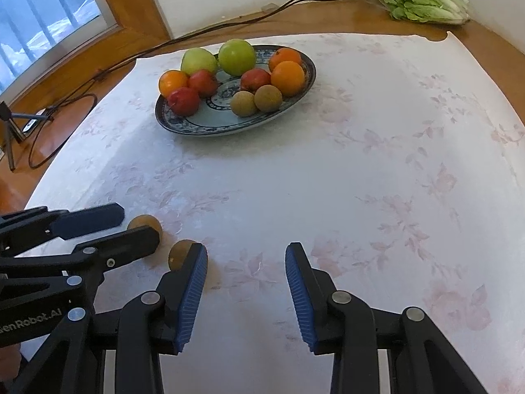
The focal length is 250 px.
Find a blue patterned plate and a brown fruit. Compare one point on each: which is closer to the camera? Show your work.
Blue patterned plate: at (214, 119), depth: about 24.0 cm
Brown fruit: at (268, 100), depth: about 20.9 cm
Comparison: 20.9 < 24.0
Closer: brown fruit
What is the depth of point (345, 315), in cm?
6.8
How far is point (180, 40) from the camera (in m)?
0.479
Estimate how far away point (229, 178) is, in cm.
19.6
